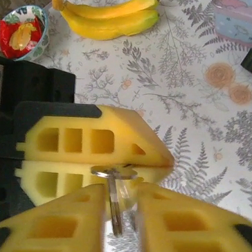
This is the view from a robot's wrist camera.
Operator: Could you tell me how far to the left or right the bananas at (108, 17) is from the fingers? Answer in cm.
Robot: 1.3 left
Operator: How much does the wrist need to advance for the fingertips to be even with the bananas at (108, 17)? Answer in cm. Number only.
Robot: 41.3
